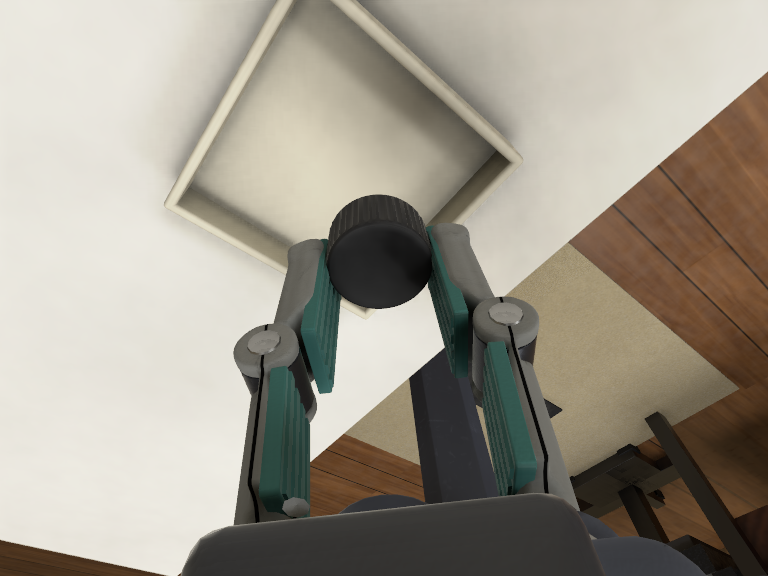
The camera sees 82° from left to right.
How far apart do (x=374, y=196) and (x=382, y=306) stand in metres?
0.034

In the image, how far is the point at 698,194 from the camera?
121.6 cm

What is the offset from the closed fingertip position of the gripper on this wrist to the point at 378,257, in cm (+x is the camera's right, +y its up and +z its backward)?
(-0.1, 0.9, 0.8)

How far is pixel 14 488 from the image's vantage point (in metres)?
0.385

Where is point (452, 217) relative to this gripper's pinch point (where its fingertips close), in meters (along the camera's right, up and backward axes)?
(0.035, 0.036, -0.088)

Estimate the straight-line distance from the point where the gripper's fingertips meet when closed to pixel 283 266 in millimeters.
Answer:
110

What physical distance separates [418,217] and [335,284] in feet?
0.107

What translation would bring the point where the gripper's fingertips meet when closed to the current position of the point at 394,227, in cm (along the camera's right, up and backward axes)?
(0.3, 1.7, 1.3)

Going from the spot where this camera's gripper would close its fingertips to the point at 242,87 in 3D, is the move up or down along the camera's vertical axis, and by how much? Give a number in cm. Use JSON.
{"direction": "up", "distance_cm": 8.2}

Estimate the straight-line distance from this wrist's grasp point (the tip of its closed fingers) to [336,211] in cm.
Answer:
11.2

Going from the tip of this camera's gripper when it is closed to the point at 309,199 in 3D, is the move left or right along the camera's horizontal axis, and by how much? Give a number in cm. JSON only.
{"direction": "left", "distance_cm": 3.9}

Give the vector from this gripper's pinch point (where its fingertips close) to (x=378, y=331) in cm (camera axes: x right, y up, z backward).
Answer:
(-0.3, -2.9, -16.2)

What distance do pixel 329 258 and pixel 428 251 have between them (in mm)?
29

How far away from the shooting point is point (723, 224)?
50.34 inches

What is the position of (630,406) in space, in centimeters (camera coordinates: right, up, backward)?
(97.5, -46.9, -174.4)

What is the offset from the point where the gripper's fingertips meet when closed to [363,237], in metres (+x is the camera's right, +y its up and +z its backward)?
(-0.006, 0.015, 0.012)

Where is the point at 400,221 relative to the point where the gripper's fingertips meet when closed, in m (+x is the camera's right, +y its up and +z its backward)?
(0.005, 0.019, 0.012)

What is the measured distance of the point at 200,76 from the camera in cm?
19.9

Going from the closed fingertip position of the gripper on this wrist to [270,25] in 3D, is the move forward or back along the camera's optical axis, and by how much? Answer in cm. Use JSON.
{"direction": "forward", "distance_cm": 3.0}

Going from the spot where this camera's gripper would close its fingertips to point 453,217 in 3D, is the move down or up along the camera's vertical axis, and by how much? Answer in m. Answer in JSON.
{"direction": "up", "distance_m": 0.036}
